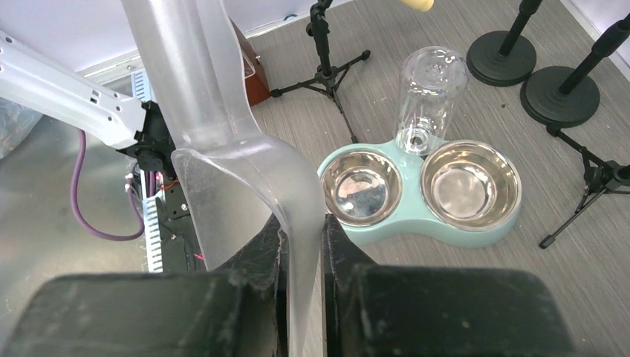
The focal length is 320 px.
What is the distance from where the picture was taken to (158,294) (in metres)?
0.033

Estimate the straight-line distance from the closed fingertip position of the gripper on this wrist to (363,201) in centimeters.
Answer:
34.9

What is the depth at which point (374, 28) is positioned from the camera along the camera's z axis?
2.066ft

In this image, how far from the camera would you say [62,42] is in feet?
2.101

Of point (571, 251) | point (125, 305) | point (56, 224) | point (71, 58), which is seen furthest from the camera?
point (71, 58)

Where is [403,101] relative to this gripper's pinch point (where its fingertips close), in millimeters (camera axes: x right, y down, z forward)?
(99, -103, 207)

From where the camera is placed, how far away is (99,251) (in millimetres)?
558

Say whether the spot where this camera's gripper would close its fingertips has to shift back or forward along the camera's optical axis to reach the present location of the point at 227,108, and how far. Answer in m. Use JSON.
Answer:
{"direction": "back", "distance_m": 0.044}

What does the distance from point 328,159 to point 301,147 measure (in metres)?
0.088

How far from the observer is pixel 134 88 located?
669mm

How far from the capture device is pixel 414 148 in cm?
44.7

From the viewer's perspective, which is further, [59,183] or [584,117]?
[59,183]

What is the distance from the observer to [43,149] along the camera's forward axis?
65.9cm

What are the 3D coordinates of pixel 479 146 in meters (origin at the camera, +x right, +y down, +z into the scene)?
(0.235, -0.047, 0.462)

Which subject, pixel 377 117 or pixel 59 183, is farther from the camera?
pixel 59 183

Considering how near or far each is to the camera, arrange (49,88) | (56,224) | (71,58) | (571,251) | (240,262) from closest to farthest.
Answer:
(240,262) → (49,88) → (571,251) → (56,224) → (71,58)

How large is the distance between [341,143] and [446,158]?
17.3 centimetres

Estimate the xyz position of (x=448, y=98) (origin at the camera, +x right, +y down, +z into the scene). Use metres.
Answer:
(0.132, -0.081, 0.322)

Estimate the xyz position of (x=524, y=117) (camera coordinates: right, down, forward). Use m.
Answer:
(0.340, -0.102, 0.521)

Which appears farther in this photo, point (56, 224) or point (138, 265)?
point (56, 224)

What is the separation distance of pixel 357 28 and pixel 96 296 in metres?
0.688

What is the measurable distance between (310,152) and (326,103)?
3.93 inches

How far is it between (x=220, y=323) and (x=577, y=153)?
613mm

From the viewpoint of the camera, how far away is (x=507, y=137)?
0.513 meters

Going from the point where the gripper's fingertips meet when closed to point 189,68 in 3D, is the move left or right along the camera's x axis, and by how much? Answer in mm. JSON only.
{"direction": "left", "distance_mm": 36}

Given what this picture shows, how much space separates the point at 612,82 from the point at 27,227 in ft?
3.473

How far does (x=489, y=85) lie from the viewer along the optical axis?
550mm
